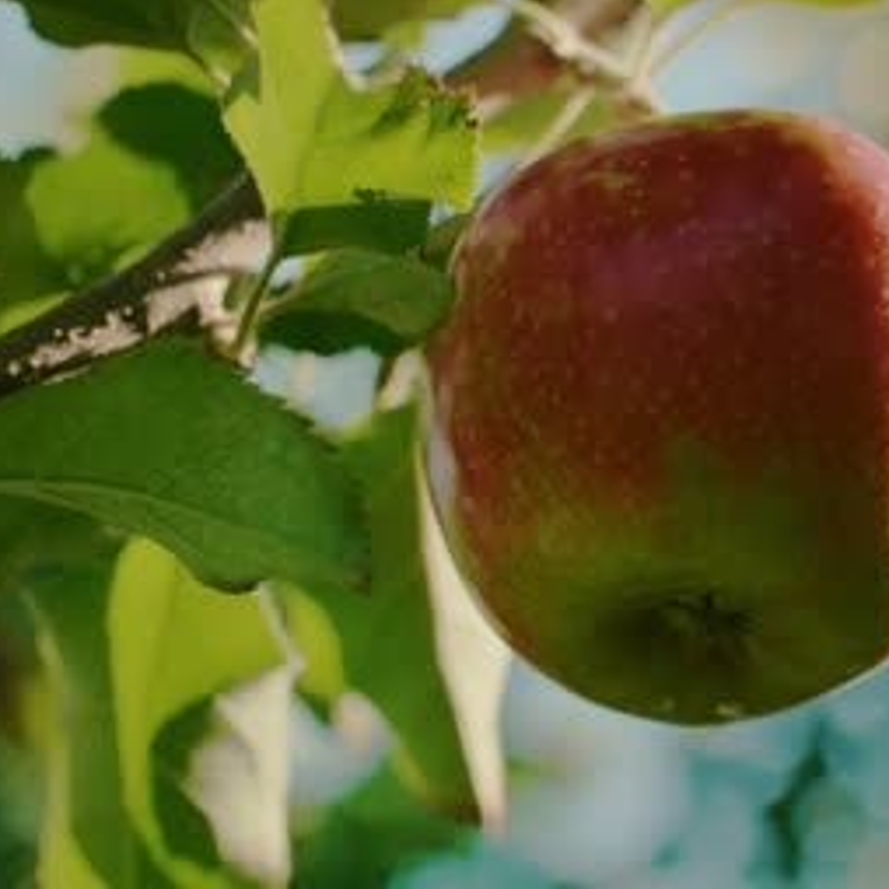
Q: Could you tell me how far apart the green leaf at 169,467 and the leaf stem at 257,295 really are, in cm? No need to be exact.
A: 4 centimeters
